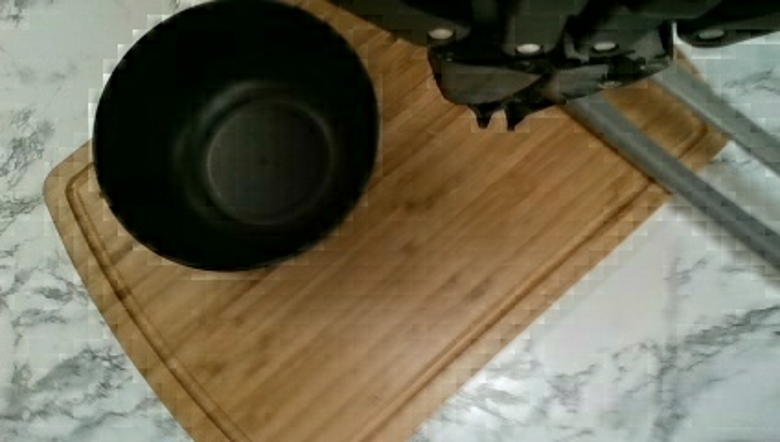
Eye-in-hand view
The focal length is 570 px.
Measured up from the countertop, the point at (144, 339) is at two centimetres.
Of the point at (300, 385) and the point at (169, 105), the point at (300, 385) is lower.
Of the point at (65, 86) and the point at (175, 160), the point at (65, 86) is lower.
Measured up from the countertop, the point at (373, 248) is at two centimetres.
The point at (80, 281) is zero centimetres above the countertop.
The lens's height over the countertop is thirty-nine centimetres.
